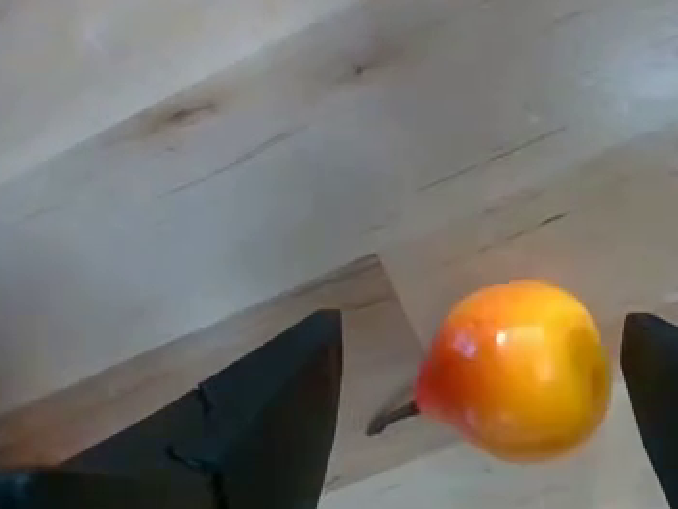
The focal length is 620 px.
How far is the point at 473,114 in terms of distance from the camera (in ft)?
0.372

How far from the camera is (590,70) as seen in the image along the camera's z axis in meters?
0.107

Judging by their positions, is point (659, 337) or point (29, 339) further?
point (29, 339)

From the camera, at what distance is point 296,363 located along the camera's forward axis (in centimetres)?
8.4

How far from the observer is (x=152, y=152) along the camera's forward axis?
0.128 meters

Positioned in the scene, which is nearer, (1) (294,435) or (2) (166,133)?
(1) (294,435)

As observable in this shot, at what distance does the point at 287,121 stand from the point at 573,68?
0.054 m

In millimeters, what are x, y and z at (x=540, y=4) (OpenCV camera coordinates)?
(36, -45, 107)

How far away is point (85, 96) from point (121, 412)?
6.7 centimetres

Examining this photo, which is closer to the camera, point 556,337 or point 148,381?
point 556,337

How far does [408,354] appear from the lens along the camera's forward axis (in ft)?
0.415

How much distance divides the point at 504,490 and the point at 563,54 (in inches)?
3.51

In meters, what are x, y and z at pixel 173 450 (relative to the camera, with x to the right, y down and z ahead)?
(-0.016, 0.019, 0.064)

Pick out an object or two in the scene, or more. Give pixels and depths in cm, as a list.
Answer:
- small orange-yellow fruit (513, 367): 10.7 cm

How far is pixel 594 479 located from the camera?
0.125 meters

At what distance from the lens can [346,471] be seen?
13.5 cm

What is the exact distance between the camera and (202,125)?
124 mm
